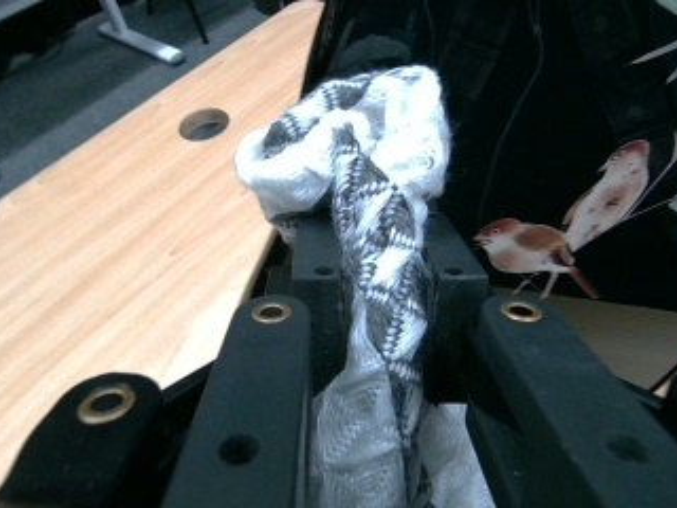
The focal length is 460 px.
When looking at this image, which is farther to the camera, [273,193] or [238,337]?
[273,193]

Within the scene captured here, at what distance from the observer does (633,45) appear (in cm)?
10.4

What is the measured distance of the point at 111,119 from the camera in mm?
1529

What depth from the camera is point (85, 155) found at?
0.42 meters

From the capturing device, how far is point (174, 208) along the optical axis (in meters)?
0.37

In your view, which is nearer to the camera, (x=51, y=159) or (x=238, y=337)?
(x=238, y=337)

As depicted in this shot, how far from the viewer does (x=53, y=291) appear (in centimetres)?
33.3

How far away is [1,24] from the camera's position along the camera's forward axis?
67.36 inches

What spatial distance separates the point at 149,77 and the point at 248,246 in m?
1.59

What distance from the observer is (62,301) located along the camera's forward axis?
0.33 m

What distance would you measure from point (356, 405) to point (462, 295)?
26mm

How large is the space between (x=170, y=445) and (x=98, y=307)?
0.974ft

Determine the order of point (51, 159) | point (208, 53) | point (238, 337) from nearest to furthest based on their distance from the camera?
1. point (238, 337)
2. point (51, 159)
3. point (208, 53)

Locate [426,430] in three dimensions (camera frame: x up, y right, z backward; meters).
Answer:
(-0.031, 0.015, -0.081)

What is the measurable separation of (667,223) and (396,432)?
118 mm

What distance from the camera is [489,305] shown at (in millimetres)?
76

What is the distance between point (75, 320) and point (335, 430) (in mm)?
302

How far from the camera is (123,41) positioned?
5.801 feet

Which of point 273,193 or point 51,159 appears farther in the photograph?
point 51,159

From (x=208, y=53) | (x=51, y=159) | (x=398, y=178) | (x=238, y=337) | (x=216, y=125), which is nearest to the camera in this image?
(x=238, y=337)

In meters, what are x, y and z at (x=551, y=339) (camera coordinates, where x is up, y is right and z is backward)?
(-0.013, 0.032, -0.068)

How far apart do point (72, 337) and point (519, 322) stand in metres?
0.32

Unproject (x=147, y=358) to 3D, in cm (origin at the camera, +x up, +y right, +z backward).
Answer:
(-6.8, -12.4, -29.5)
